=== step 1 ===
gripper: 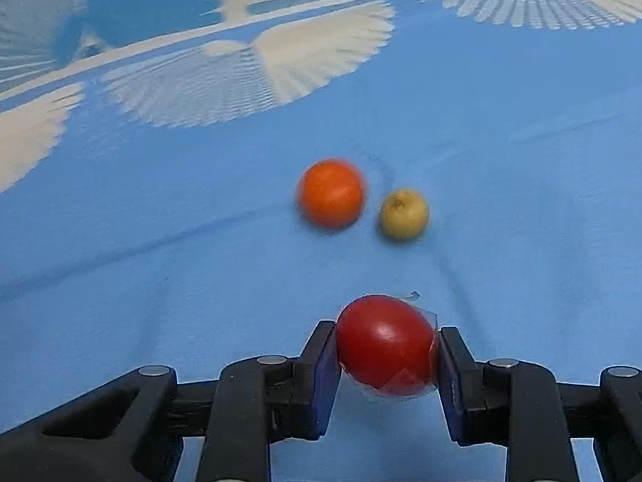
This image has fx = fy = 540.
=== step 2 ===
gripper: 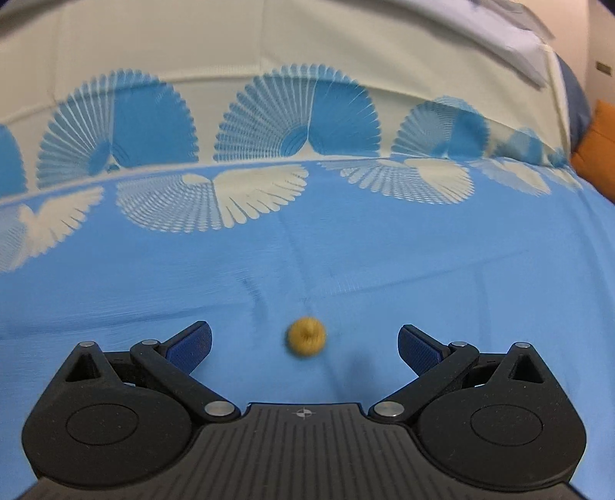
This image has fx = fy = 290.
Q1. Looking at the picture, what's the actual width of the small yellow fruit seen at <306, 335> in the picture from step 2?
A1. Around 0.027 meters.

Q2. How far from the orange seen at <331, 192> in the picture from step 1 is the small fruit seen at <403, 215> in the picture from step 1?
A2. Around 0.040 meters.

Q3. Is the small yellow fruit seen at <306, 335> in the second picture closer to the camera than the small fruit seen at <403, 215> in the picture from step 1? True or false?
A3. True.

